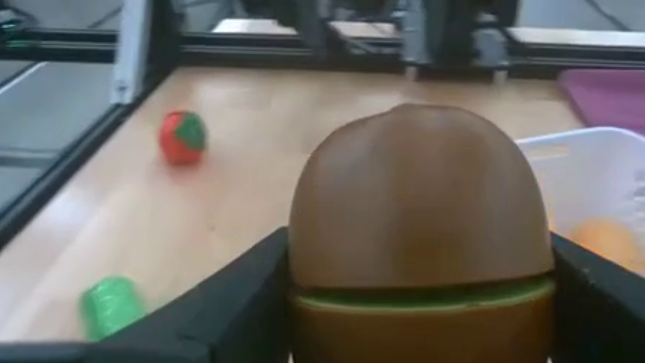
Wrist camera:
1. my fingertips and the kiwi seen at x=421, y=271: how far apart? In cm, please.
Around 3 centimetres to the kiwi seen at x=421, y=271.
